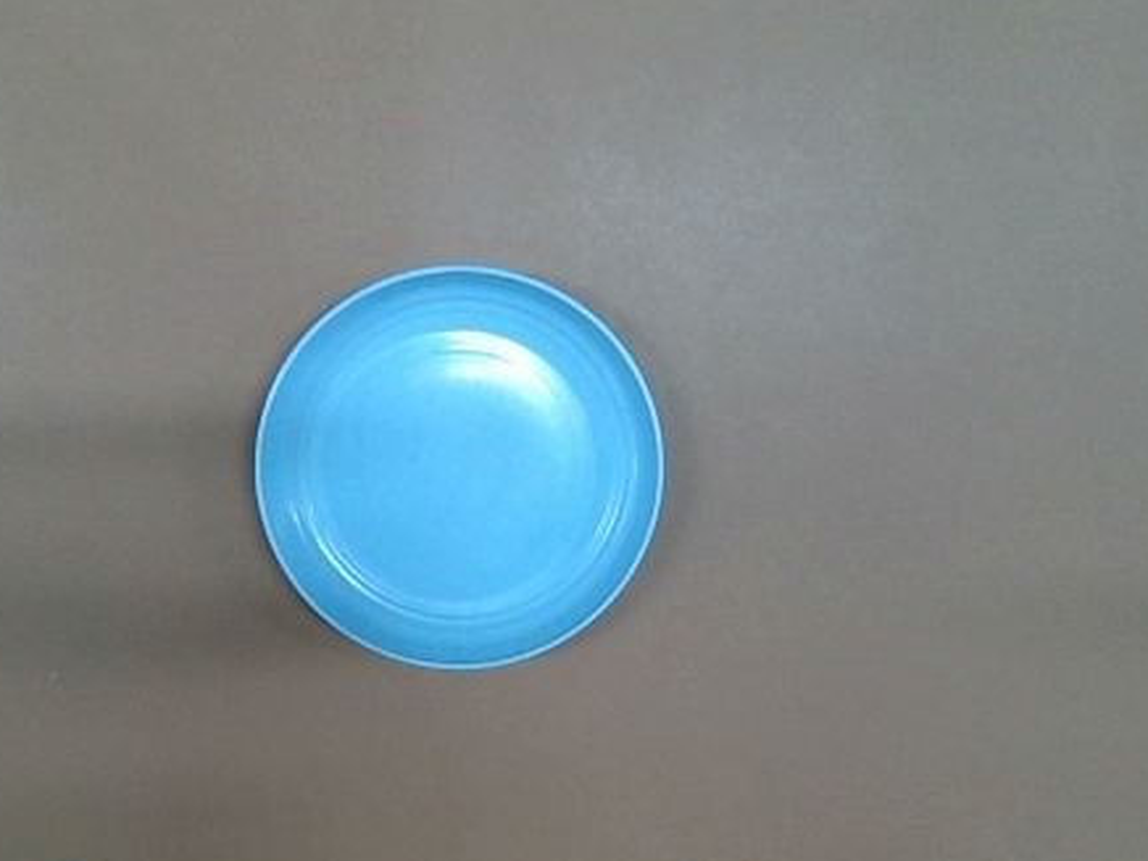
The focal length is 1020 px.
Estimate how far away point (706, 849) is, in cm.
55.9
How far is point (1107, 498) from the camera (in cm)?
51.7
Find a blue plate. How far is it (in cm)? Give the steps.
Pixel: (459, 472)
Opposite edges: (254, 468), (664, 468)
Apparent size = 664 - 254 = 410 px
Real size: about 19.9 cm
Distance = focal length * real size / apparent size = 1020 * 19.9 / 410 = 49.5 cm
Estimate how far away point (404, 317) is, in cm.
49.0
